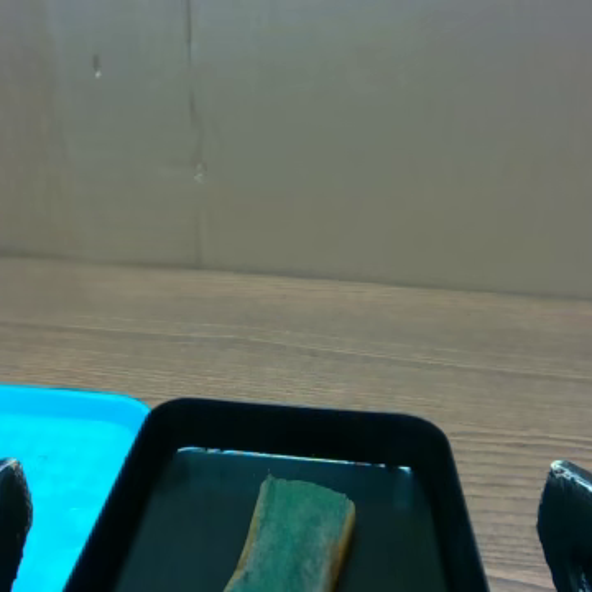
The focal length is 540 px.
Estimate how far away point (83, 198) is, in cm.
64.2
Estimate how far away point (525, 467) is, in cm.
36.2
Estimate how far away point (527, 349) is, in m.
0.506
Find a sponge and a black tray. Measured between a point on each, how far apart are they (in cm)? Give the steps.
Sponge: pixel (303, 523), depth ~ 27.9 cm
Black tray: pixel (166, 536), depth ~ 29.9 cm
Gap in the image plane ~ 7.8 cm
Depth gap = 29.9 - 27.9 = 2.0 cm
Distance = sqrt(gap in the image plane**2 + depth gap**2) = sqrt(7.8**2 + 2.0**2) = 8.1 cm
